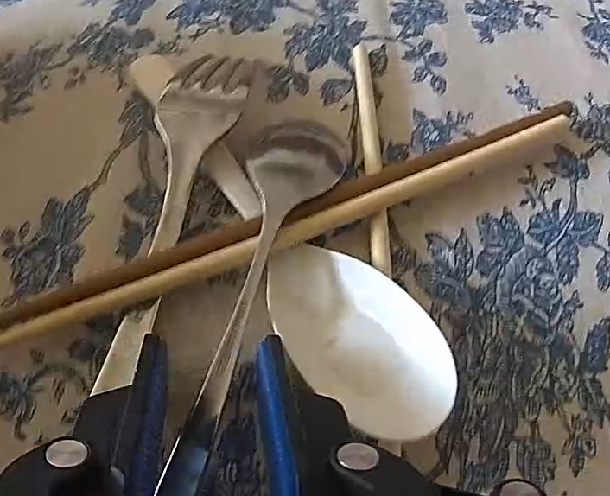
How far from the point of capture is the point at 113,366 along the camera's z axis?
12.5 cm

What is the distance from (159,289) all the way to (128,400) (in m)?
0.05

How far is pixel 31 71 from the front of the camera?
0.611 feet

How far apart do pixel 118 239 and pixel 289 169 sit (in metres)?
0.05

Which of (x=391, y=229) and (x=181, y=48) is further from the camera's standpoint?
(x=181, y=48)

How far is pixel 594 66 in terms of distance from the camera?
0.646 ft

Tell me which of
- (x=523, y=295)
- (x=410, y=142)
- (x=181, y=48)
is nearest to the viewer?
(x=523, y=295)

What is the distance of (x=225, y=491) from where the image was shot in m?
0.12

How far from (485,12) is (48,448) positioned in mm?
228

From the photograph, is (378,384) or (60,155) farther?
(60,155)

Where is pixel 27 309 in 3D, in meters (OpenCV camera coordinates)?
(-0.076, 0.018, 0.133)

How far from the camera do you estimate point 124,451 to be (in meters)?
0.08

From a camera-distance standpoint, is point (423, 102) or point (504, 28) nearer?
point (423, 102)

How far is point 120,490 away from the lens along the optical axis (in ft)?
0.24

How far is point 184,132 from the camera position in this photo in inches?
5.97

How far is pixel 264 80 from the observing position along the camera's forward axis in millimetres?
183

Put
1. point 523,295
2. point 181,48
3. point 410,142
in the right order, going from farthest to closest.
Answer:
point 181,48 > point 410,142 > point 523,295

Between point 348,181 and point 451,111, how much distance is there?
0.182 feet

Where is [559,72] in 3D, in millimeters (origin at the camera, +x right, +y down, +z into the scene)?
(107, -69, 193)

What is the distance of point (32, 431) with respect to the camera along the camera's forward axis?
119mm

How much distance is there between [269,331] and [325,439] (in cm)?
5.0

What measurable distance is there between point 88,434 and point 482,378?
98 mm

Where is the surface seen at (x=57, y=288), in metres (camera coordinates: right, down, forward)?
(-0.070, 0.012, 0.140)
